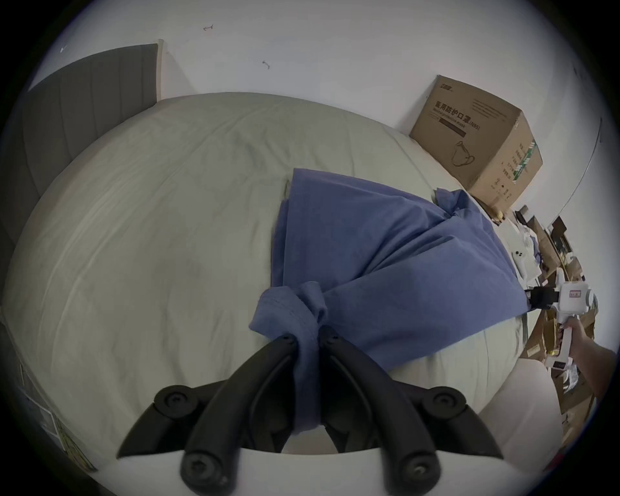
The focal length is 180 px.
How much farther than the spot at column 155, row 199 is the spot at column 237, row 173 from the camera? 5.7 cm.
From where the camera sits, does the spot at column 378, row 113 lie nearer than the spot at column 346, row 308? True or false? False.
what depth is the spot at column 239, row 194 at 19.4 cm.
